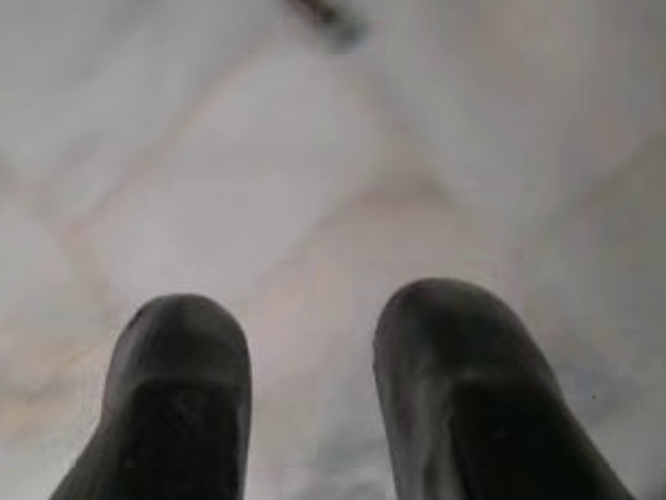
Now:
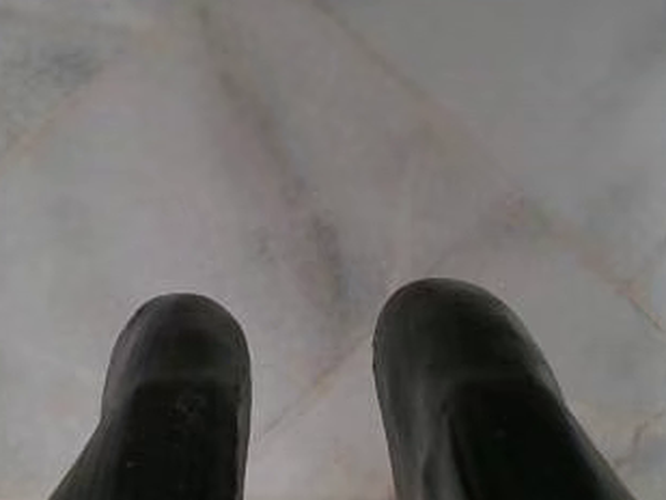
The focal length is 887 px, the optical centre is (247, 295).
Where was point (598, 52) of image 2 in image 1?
out of view
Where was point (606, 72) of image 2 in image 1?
out of view
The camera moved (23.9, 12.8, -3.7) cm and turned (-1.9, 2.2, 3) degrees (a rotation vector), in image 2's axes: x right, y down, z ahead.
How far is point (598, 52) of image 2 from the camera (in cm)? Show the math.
In image 1: out of view, so can't triangulate
Depth ≈ 69.1 cm
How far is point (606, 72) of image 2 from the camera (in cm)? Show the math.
In image 1: out of view, so can't triangulate
Depth ≈ 68.8 cm
